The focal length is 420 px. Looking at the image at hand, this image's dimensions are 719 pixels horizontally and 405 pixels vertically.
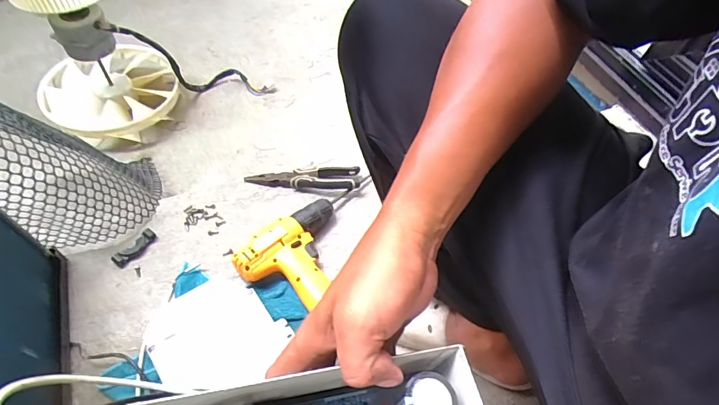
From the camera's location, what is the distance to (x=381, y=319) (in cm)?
23.2

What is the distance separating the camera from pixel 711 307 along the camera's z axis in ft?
0.595

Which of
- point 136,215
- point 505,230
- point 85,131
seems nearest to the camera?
point 505,230

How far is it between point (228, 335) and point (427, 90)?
427mm

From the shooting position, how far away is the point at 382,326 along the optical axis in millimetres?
233

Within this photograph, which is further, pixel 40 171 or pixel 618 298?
pixel 40 171

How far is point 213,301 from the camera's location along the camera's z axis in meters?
0.604

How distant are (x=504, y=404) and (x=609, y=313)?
40.8cm

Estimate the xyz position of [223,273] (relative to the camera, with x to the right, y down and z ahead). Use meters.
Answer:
(-0.214, 0.111, 0.653)

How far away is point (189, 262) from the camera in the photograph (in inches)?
25.88

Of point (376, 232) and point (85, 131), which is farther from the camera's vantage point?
point (85, 131)

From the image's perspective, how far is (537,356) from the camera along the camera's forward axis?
0.322 m

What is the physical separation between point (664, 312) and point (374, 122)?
27.5 cm

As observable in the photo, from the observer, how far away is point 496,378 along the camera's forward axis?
55.5cm

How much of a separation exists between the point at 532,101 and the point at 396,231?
15.5cm

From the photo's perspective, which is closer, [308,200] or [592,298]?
[592,298]

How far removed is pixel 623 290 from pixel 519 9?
0.686ft

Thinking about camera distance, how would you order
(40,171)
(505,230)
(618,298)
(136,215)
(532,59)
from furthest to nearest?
(136,215) → (40,171) → (505,230) → (532,59) → (618,298)

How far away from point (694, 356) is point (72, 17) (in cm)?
100.1

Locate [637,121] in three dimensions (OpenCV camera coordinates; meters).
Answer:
(0.486, -0.142, 0.726)

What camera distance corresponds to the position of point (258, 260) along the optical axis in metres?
0.620

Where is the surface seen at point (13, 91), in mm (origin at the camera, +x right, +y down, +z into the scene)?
(-872, -280, 1047)

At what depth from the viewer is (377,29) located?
39.3 cm
